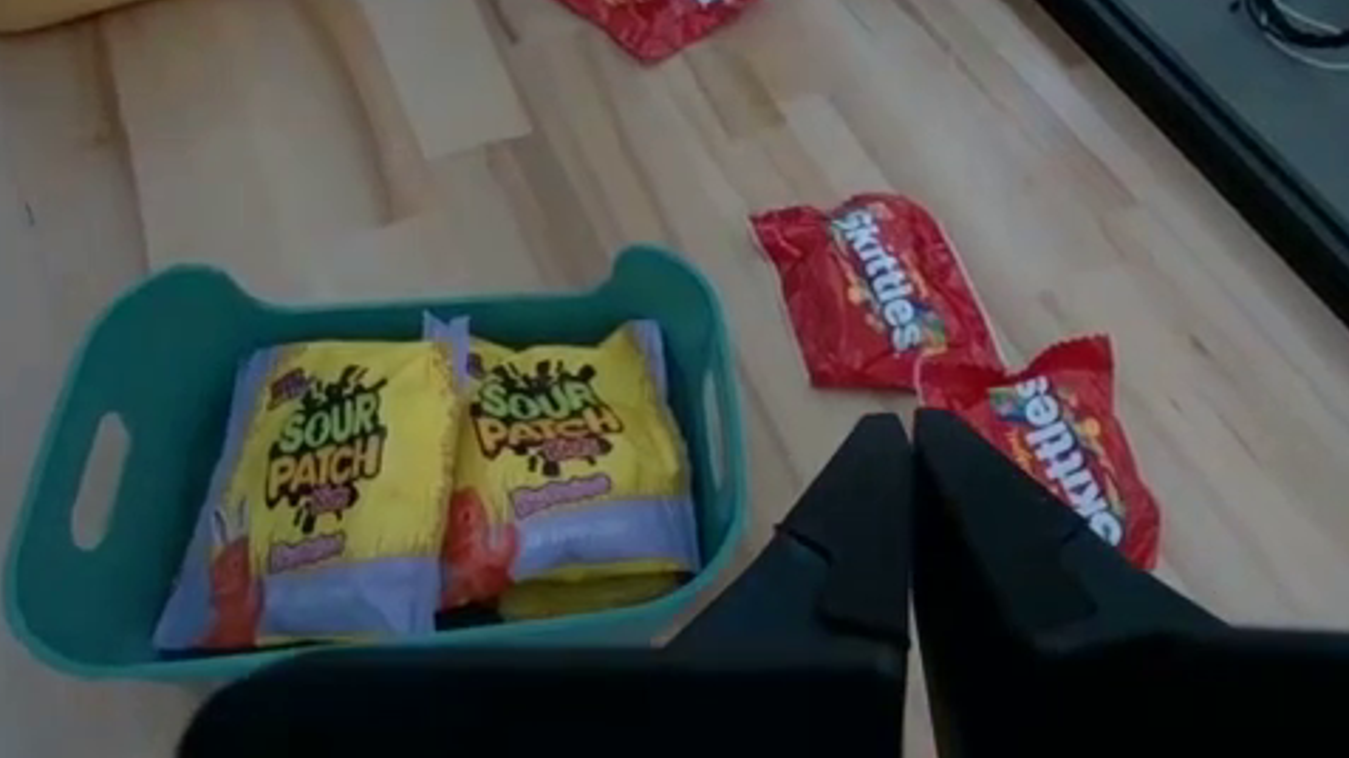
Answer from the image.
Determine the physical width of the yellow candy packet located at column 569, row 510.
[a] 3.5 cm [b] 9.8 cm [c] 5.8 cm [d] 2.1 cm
[c]

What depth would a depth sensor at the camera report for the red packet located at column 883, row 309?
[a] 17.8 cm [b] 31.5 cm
[b]

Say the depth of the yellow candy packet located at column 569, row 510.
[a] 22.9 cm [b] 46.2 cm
[a]

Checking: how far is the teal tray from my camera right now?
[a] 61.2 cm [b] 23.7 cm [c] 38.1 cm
[b]

